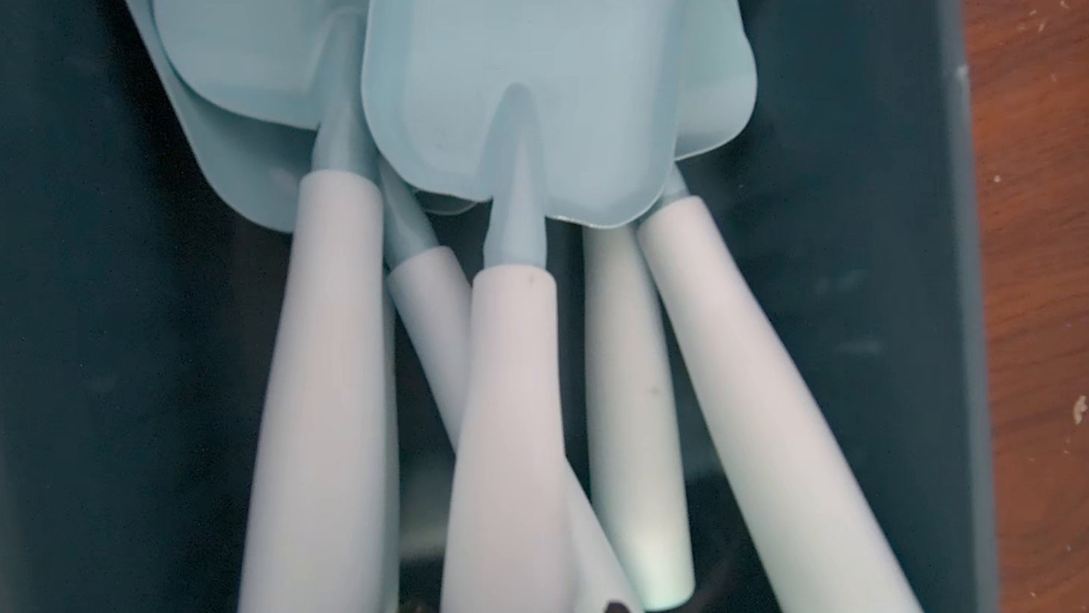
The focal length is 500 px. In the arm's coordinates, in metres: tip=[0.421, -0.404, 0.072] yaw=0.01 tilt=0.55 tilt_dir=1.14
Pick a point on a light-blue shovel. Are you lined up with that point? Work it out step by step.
Light-blue shovel: pixel (536, 70)
Going straight down, the gripper lands at: (508, 593)
Offset right in the image ≈ 0.012 m
Offset up in the image ≈ 0.102 m
Image right, in the arm's axes = (cos(yaw), sin(yaw)) = (cos(0.01), sin(0.01)) = (1.000, 0.010)
Image up, in the arm's axes = (-sin(yaw), cos(yaw)) = (-0.010, 1.000)
Move = offset right × image right + offset up × image up = 0.012 × (1.000, 0.010) + 0.102 × (-0.010, 1.000) = (0.011, 0.102) m
Target = tip + move = (0.421, -0.404) + (0.011, 0.102) = (0.432, -0.302) m
Length of the move = √(0.011² + 0.102²) = 0.103 m
Lined up (within 0.02 m)? 0.103 ≥ 0.02, so no
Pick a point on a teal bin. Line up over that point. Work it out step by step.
Teal bin: pixel (22, 228)
Going straight down, the gripper lands at: (508, 593)
Offset right in the image ≈ -0.073 m
Offset up in the image ≈ 0.062 m
Image right, in the arm's axes = (cos(yaw), sin(yaw)) = (cos(0.01), sin(0.01)) = (1.000, 0.010)
Image up, in the arm's axes = (-sin(yaw), cos(yaw)) = (-0.010, 1.000)
Move = offset right × image right + offset up × image up = -0.073 × (1.000, 0.010) + 0.062 × (-0.010, 1.000) = (-0.074, 0.061) m
Target = tip + move = (0.421, -0.404) + (-0.074, 0.061) = (0.347, -0.343) m
Length of the move = √((-0.074)² + 0.061²) = 0.096 m
Lined up already (within 0.02 m)? 0.096 ≥ 0.02, so no
